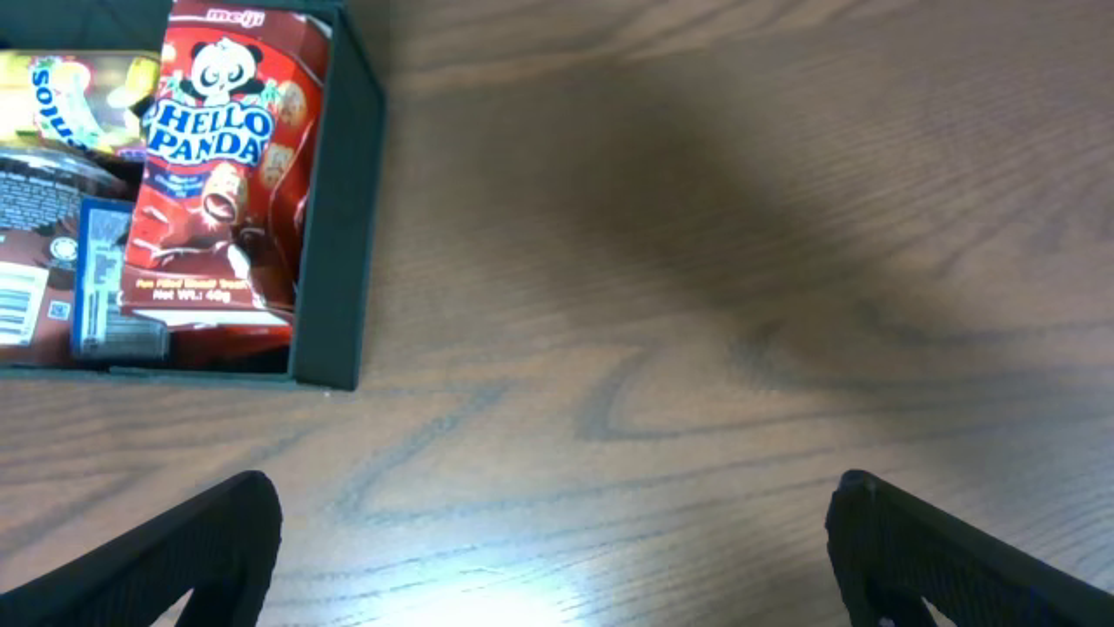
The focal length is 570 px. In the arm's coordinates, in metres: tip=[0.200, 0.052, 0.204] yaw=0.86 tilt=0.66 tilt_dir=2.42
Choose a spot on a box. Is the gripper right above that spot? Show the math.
Box: at (338, 183)
Spot straight below the gripper: (549, 468)
Offset right in the image: about -0.105 m
Offset up in the image: about 0.136 m
Image right, in the arm's axes = (cos(yaw), sin(yaw)) = (cos(0.86), sin(0.86)) = (0.652, 0.758)
Image up, in the arm's axes = (-sin(yaw), cos(yaw)) = (-0.758, 0.652)
Move = offset right * image right + offset up * image up = -0.105 * (0.652, 0.758) + 0.136 * (-0.758, 0.652) = (-0.172, 0.009) m
Goal = tip + move = (0.200, 0.052) + (-0.172, 0.009) = (0.028, 0.061) m
Distance to move = sqrt((-0.172)^2 + 0.009^2) = 0.172 m
Lined up (within 0.02 m)? 0.172 >= 0.02, so no
